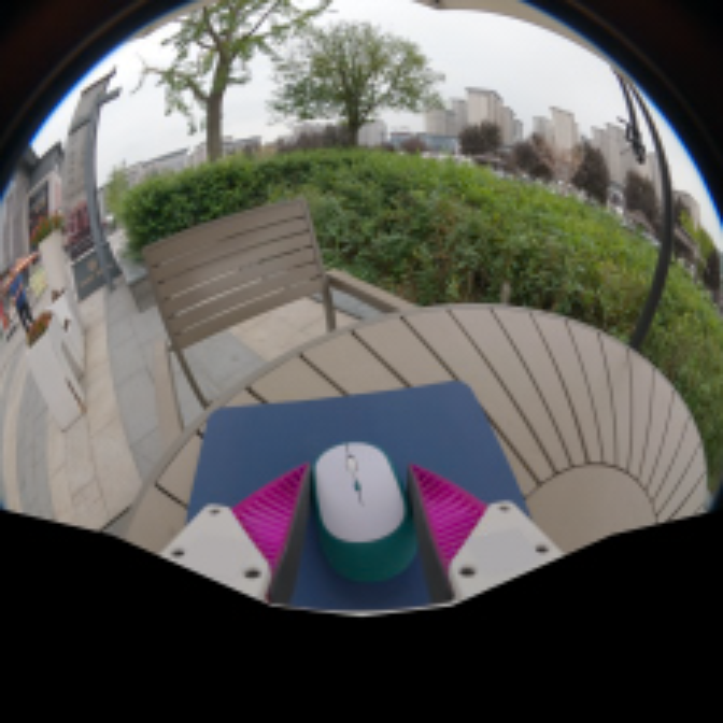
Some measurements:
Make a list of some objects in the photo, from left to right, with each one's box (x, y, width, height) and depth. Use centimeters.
- brown slatted chair: [142, 200, 271, 242], 59.0 cm
- blue mouse pad: [187, 381, 339, 229], 22.8 cm

